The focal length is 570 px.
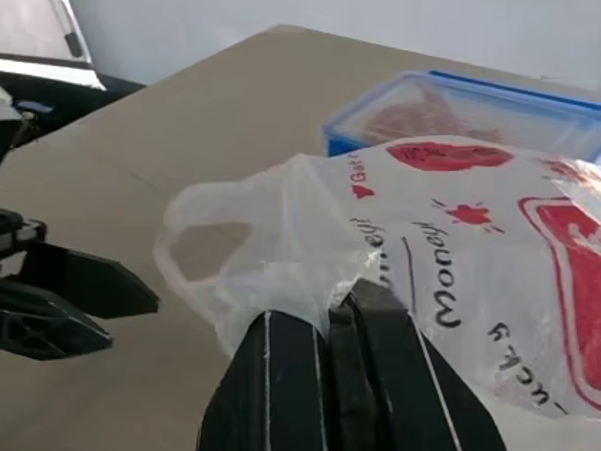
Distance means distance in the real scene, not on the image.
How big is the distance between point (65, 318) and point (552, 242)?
0.189 m

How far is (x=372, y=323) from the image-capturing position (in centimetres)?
7.8

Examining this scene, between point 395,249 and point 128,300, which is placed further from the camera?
point 128,300

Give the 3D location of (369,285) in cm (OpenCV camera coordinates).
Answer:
(1.1, 1.0, 9.5)

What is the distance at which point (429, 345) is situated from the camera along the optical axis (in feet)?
0.243

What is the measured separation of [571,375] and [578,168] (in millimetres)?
83

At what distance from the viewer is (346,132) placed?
43.0 centimetres

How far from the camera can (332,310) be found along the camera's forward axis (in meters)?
0.084

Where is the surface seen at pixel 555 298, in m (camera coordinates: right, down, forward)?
(0.056, 0.016, 0.129)

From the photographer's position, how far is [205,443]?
0.204 feet

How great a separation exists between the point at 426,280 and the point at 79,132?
61.1cm

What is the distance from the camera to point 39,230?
29.3 centimetres

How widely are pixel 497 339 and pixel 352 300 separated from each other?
0.044 m

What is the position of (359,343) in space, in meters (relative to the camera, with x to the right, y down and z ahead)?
(0.008, 0.016, 0.076)

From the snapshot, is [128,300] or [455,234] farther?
[128,300]

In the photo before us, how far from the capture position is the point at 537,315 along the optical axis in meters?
0.123

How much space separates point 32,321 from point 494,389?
0.198 metres

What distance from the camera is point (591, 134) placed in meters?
0.398

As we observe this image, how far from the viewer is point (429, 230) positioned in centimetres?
14.5

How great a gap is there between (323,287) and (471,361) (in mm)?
41
